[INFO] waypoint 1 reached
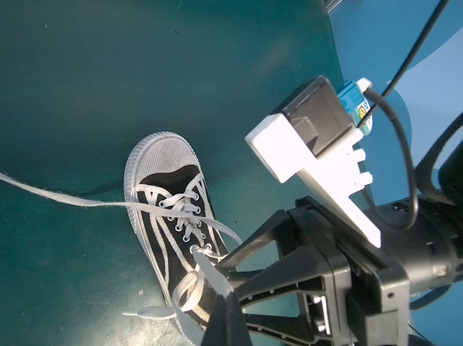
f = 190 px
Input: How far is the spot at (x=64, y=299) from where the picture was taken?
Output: It's about 17.8 centimetres away.
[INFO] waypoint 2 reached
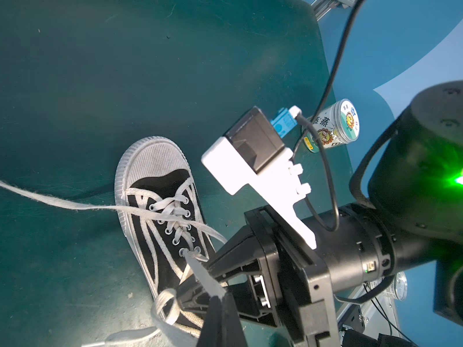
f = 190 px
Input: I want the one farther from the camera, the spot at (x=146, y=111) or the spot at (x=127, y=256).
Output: The spot at (x=146, y=111) is further.
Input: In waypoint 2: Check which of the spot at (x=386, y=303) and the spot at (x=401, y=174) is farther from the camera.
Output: The spot at (x=386, y=303), by depth.
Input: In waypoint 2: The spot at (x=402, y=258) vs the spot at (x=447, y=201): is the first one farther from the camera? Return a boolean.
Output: true
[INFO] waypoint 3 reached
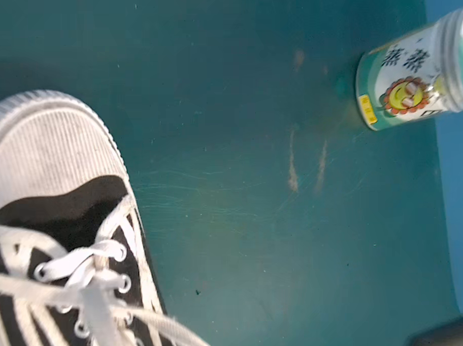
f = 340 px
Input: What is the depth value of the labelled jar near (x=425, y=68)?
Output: I'd estimate 38.3 centimetres.
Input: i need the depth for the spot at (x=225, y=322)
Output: Estimated at 26.4 centimetres.
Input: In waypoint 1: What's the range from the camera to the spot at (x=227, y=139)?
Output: The depth is 31.6 centimetres.
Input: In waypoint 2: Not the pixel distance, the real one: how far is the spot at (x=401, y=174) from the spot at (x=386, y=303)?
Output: Looks like 70.8 centimetres.
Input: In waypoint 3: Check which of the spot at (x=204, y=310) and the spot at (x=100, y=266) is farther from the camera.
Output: That's the spot at (x=204, y=310).
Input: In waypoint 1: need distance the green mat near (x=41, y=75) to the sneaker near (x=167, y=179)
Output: Close to 16.0 centimetres.
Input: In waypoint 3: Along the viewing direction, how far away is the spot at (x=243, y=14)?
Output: Roughly 31.1 centimetres.
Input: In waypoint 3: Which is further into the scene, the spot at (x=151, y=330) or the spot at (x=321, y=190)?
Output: Farther: the spot at (x=321, y=190)
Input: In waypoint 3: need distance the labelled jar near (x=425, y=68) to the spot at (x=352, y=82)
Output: I'd say 6.2 centimetres.
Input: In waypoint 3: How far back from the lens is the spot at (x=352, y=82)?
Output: Roughly 42.3 centimetres from the viewpoint.
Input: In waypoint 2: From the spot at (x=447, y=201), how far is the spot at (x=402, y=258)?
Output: Roughly 5.2 centimetres in a straight line.
